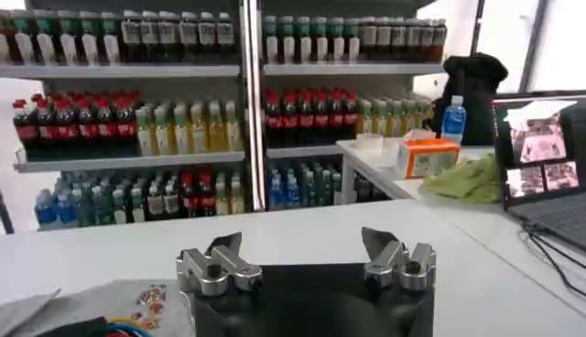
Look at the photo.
Q: depth of the point at [145, 55]
Answer in mm. Answer in a sentence.
A: The point at [145, 55] sits about 1209mm away.
Q: Camera-to-point at [436, 108] range? Answer in mm. Tell me briefly.
A: About 1227mm.
Q: The point at [294, 92] or the shirt at [120, 306], which one's closer? Answer in a sentence.
A: It looks like the shirt at [120, 306] is nearer.
Q: Please compare the point at [430, 179] and the point at [24, 317] and say which is nearer to the camera. Tell me briefly.
A: Should be the point at [24, 317].
Q: How far does the point at [430, 179] sit from the shirt at [120, 306]? Answer in mm. Answer in a sentence.
A: The distance is about 671mm.
Q: Report the depth value at the point at [157, 48]. Answer in mm. Tell me briefly.
A: About 1203mm.
